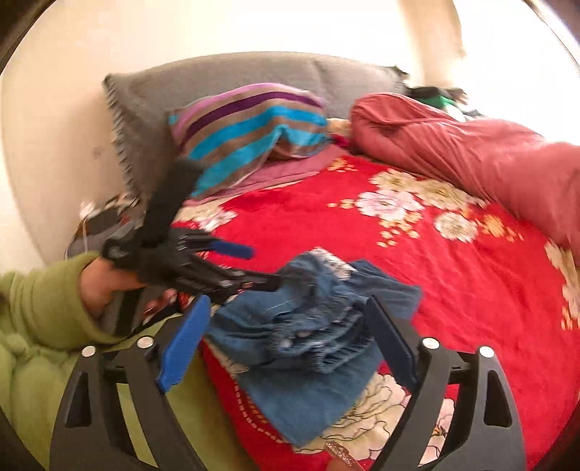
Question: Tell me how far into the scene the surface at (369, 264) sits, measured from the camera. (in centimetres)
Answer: 31.0 centimetres

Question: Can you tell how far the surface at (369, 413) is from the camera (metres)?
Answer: 0.148 metres

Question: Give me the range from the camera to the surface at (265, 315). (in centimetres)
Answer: 22.7 centimetres

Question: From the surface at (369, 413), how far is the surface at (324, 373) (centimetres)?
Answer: 6.3 centimetres

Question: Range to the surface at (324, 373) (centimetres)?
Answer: 17.8 centimetres

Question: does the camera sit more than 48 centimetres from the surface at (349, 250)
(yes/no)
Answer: no

